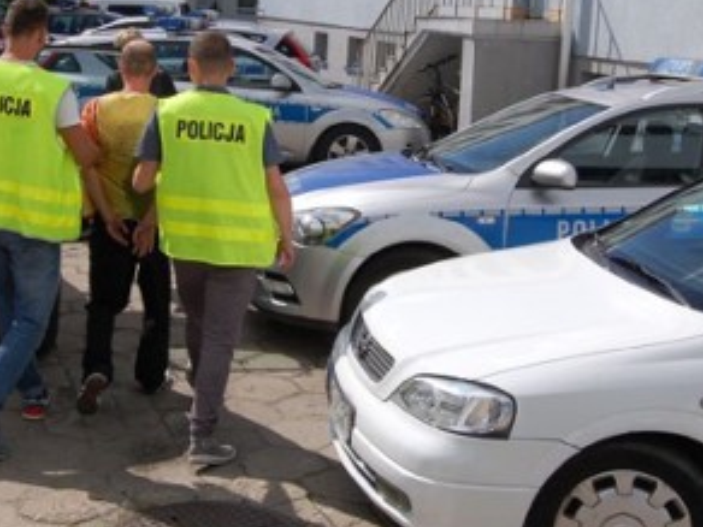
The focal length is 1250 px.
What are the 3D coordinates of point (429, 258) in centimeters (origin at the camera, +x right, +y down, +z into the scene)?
(39, -3, 639)

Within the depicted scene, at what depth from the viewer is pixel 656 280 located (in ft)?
14.4

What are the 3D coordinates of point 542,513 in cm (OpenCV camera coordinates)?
(57, 74, 384)

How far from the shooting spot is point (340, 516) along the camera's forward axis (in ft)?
15.1

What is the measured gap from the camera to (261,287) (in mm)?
6601

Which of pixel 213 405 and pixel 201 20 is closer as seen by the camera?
pixel 213 405

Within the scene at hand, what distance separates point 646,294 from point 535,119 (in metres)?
2.88

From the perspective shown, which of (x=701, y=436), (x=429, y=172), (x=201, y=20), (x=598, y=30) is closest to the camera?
(x=701, y=436)

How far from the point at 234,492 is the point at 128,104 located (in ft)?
5.72

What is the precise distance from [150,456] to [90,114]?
4.97ft

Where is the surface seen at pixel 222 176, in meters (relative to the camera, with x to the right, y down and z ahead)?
(-0.50, -0.33, 4.79)

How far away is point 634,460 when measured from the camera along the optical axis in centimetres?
384

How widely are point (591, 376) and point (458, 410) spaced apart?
1.32 ft

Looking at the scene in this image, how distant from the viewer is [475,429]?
3777 millimetres

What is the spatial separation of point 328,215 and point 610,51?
7.56 metres

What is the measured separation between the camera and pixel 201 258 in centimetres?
480

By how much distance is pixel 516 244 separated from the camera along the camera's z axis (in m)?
6.47

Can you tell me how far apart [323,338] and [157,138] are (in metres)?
2.32

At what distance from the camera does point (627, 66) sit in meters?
12.8

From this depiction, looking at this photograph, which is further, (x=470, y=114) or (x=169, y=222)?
(x=470, y=114)

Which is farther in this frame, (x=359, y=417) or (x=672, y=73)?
(x=672, y=73)

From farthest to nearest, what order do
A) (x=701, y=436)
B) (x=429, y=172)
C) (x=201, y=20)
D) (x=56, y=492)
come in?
(x=201, y=20) > (x=429, y=172) > (x=56, y=492) > (x=701, y=436)
